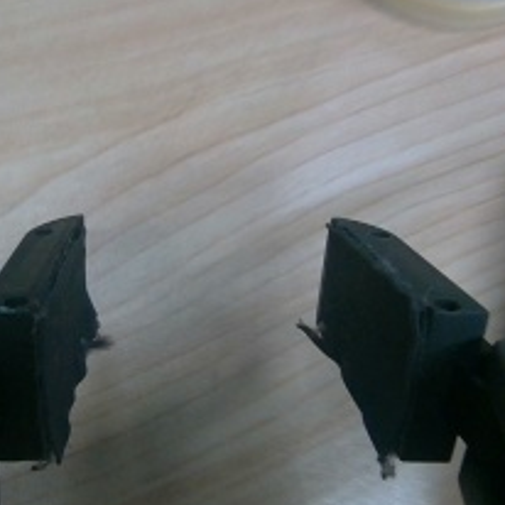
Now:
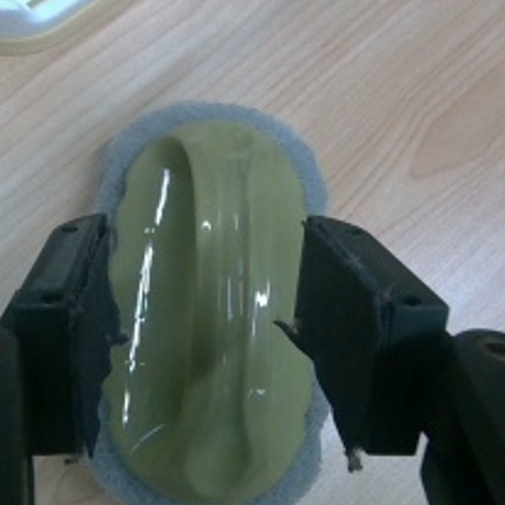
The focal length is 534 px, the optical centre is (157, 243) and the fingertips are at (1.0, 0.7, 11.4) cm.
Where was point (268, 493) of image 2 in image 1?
out of view
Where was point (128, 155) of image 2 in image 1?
out of view
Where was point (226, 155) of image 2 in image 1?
out of view
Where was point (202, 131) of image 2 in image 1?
out of view
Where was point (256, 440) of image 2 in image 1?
out of view
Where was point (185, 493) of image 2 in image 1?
out of view
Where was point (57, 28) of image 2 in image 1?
[496, 5]
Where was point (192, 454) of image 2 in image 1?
out of view
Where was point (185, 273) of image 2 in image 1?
out of view
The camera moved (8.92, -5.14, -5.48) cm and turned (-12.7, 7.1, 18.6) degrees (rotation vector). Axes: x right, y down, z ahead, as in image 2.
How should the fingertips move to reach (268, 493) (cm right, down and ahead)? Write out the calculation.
Match in image 1: out of view, so can't triangulate
Depth by eye ≈ 15.5 cm
Right of the camera = (x - centre x) · depth / focal length = (268 - 157) · 15.5 / 534 = 3.2 cm
Down from the camera = (y - centre y) · depth / focal length = (493 - 243) · 15.5 / 534 = 7.3 cm
Offset = (right, down, depth) - fingertips = (3.2, 7.3, 15.5) - (1.0, 0.7, 11.4) = (2.2, 6.6, 4.1) cm
Between the fingers? no
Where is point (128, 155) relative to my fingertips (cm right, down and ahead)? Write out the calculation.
Match in image 1: out of view, so can't triangulate
Depth by eye ≈ 18.0 cm
Right of the camera = (x - centre x) · depth / focal length = (128 - 157) · 18.0 / 534 = -1.0 cm
Down from the camera = (y - centre y) · depth / focal length = (155 - 243) · 18.0 / 534 = -3.0 cm
Offset = (right, down, depth) - fingertips = (-1.0, -3.0, 18.0) - (1.0, 0.7, 11.4) = (-2.0, -3.7, 6.6) cm
Between the fingers? no
